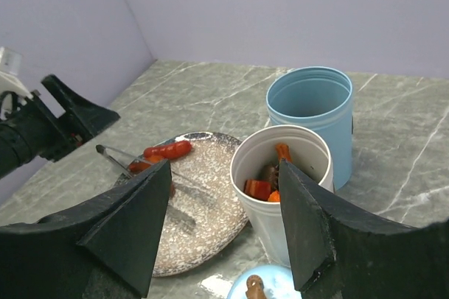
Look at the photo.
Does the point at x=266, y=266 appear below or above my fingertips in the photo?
below

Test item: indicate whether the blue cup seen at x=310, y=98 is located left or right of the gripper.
right

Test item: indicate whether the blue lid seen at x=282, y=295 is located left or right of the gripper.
right

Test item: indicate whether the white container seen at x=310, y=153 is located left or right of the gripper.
right

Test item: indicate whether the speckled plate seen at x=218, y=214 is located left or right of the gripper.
left

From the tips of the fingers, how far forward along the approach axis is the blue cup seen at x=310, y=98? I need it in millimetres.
231 millimetres

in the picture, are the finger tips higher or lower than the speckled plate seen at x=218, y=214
higher

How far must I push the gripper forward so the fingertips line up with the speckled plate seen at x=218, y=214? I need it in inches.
4.1 inches

